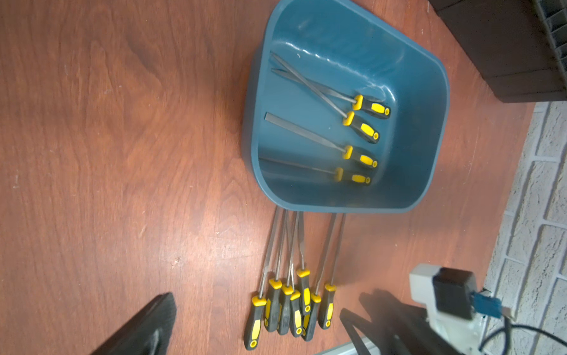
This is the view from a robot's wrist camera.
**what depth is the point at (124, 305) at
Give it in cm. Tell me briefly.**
The point at (124, 305) is at a depth of 19.6 cm.

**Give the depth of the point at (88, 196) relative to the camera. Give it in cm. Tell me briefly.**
The z-distance from the camera to the point at (88, 196) is 17.0 cm.

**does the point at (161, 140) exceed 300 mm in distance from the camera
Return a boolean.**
false

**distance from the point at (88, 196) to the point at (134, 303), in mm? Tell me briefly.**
Straight-line distance, the point at (88, 196) to the point at (134, 303): 105 mm.

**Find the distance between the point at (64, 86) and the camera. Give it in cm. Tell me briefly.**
The depth of the point at (64, 86) is 15.2 cm.

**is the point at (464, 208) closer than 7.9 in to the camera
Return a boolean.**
false

